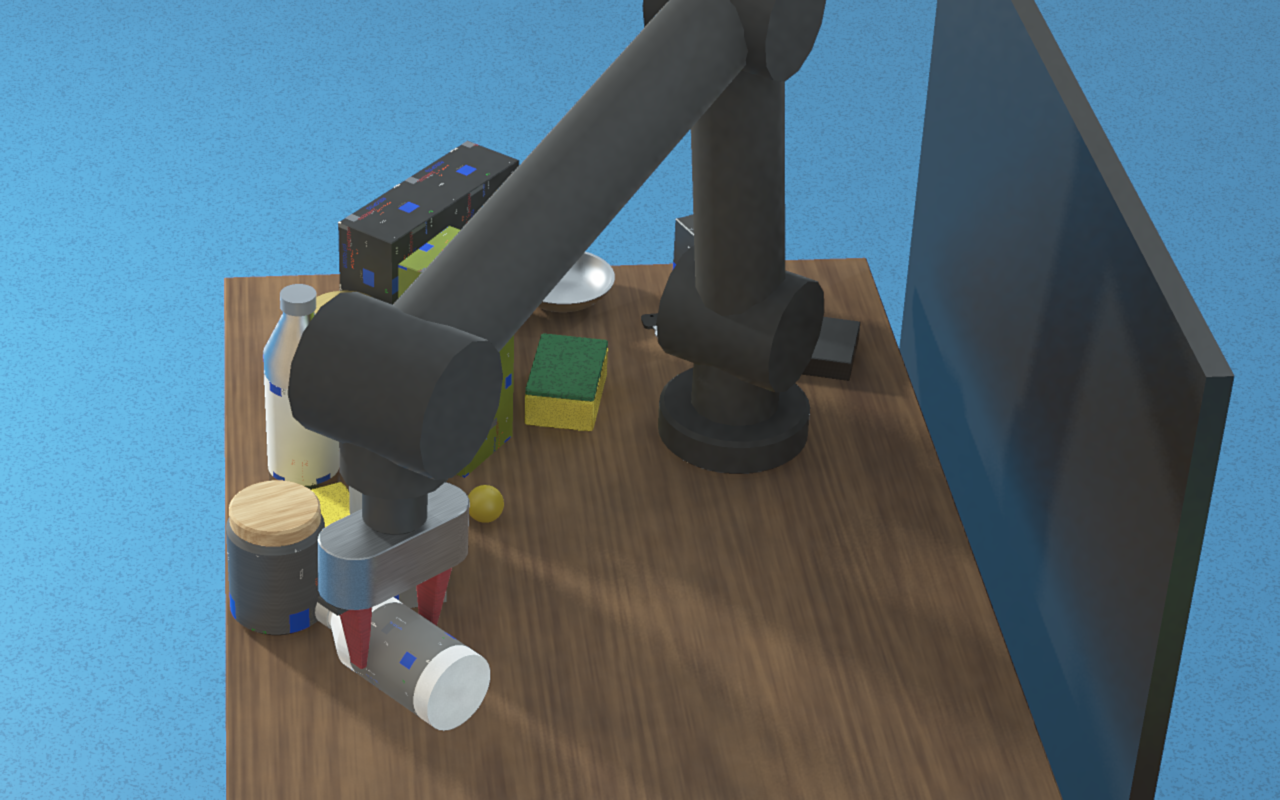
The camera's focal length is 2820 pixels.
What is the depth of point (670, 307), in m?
2.431
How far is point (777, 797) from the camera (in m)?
2.129
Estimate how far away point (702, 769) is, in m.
2.152
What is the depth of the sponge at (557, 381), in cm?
251.9
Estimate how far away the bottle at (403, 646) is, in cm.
203.9
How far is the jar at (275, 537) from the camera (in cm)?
224.9
